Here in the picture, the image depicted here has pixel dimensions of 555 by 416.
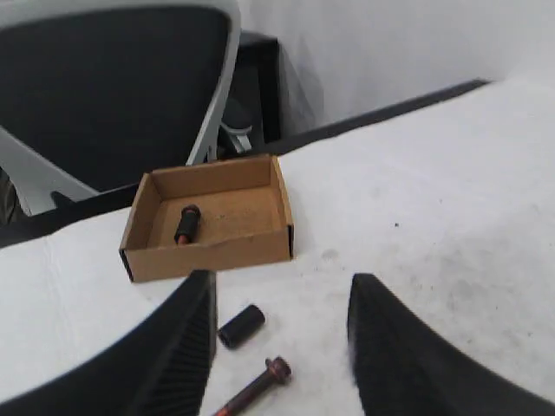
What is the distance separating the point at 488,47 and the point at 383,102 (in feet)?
1.05

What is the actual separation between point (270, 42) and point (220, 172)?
104.0cm

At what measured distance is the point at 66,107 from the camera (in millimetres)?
658

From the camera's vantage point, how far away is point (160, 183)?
510 millimetres

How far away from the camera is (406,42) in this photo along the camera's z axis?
0.97 metres

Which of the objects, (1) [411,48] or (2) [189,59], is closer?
(2) [189,59]

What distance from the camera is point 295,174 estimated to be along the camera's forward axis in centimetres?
55.0

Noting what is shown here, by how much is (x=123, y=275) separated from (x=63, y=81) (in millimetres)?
378

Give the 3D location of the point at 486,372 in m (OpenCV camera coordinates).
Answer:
(0.035, 0.031, 0.073)

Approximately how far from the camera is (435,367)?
7.3 cm

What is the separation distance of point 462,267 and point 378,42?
0.80 metres

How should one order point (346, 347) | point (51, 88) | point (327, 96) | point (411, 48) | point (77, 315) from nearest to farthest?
point (346, 347)
point (77, 315)
point (51, 88)
point (411, 48)
point (327, 96)

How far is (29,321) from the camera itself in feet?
1.18

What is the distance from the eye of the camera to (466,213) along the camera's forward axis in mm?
439

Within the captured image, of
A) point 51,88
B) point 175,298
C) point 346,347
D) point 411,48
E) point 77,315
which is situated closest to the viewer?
point 175,298

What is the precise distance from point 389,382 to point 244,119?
1019 millimetres

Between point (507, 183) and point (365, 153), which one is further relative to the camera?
point (365, 153)

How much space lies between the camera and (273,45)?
4.757 feet

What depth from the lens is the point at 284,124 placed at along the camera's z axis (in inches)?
63.43

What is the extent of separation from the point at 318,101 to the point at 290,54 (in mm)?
191

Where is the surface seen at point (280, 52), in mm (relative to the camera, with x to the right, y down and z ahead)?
(8, -466, 1454)

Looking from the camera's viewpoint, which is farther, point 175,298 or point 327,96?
point 327,96

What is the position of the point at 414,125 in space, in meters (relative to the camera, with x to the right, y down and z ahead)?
(0.208, -0.099, 0.657)
